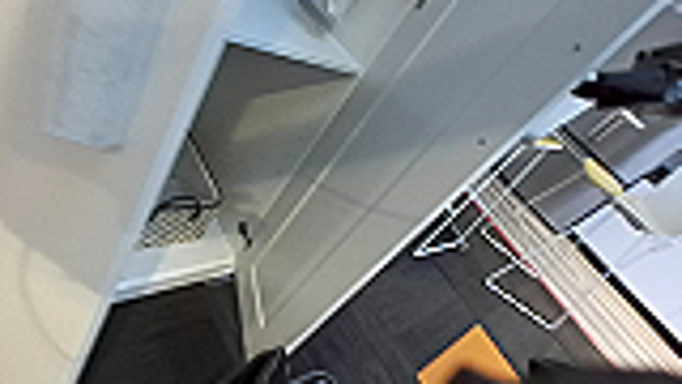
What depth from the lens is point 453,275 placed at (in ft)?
6.750

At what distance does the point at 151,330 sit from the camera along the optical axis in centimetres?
101.8

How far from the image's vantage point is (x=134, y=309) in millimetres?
1031

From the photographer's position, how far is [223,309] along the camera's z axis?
118.8 centimetres

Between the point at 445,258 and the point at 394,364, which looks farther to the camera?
the point at 445,258

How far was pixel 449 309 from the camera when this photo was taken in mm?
1816

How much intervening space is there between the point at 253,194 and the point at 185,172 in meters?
0.267

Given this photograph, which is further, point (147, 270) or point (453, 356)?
point (453, 356)

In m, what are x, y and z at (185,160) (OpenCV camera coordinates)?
(-0.514, -0.105, 1.251)

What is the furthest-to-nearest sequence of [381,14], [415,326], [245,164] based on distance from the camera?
[415,326]
[245,164]
[381,14]

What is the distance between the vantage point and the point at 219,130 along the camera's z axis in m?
1.195

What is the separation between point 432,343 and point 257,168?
105.4 cm

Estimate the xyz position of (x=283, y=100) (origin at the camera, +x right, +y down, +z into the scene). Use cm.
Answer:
(-15.5, -24.5, 102.6)

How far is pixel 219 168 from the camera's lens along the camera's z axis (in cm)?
122.2

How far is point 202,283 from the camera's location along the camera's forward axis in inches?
47.61

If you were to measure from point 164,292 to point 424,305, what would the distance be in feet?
3.685

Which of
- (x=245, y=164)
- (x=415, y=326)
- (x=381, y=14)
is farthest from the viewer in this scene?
(x=415, y=326)

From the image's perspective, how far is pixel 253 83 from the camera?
1.077 meters

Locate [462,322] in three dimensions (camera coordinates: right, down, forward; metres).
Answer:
(0.573, 0.616, 1.802)

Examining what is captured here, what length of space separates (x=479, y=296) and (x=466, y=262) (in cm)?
24.3

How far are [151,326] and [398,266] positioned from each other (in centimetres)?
113.2

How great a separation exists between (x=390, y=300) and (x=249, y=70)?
1.085 m

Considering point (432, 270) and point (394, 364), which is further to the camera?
point (432, 270)
